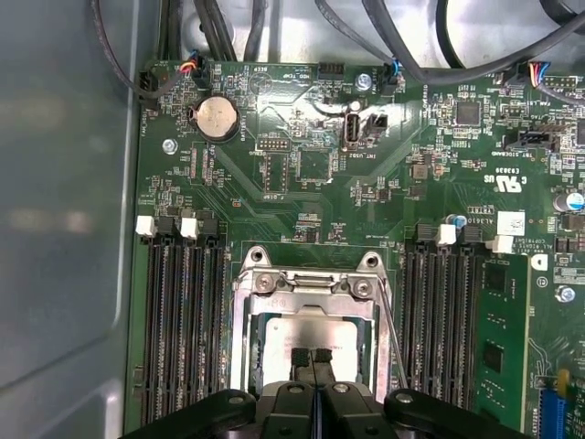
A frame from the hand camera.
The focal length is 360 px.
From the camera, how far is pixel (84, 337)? Its depth is about 14.7 cm.
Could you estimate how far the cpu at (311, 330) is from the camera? The depth is 16.8 cm.
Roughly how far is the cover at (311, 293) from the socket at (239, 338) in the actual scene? They're about 4.2 cm apart.
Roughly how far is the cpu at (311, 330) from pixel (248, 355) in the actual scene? My estimate is 3.3 cm.
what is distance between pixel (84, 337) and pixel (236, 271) My estimate is 6.9 cm.
